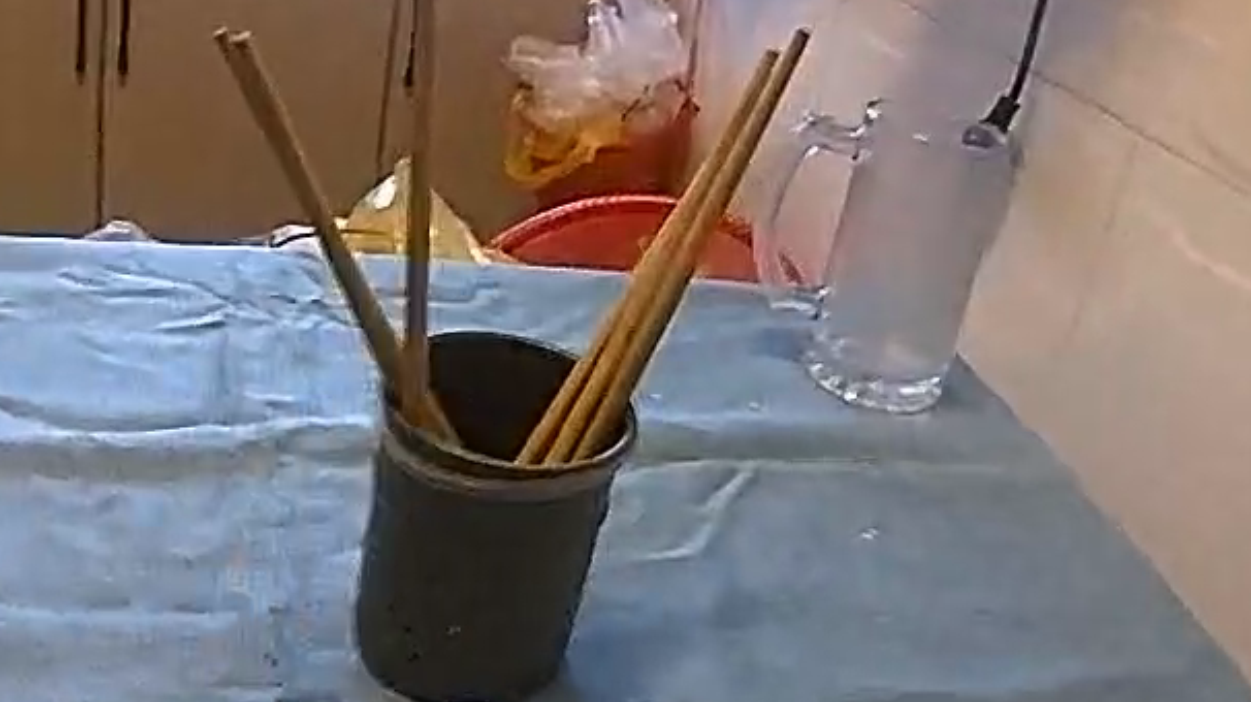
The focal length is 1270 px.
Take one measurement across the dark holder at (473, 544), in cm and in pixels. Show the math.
Real span ≈ 12.3 cm
Edge pixels: (422, 700), (536, 344)
Apparent span = √((536 − 422)² + (700 − 344)²) = 374 px
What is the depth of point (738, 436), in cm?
59.6
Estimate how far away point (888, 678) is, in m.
0.457
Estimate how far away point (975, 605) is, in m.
0.508
